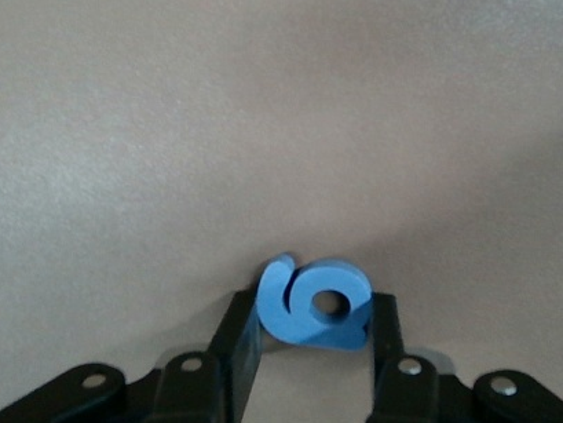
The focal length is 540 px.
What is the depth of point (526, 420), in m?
0.10
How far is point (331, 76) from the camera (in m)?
0.16
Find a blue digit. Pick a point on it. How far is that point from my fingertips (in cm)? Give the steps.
Where the fingertips would meet: at (313, 338), depth: about 16.4 cm
Blue digit: at (289, 313), depth: about 15.1 cm
Ahead = object depth - fingertip depth = 15.1 - 16.4 = -1.3 cm
Right of the fingertips: about -0.6 cm
Down from the fingertips: about -1.2 cm
Total distance = sqrt(ahead^2 + right^2 + down^2) = sqrt((-1.3)^2 + (-0.6)^2 + (-1.2)^2) = 1.9 cm
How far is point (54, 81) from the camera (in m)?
0.15
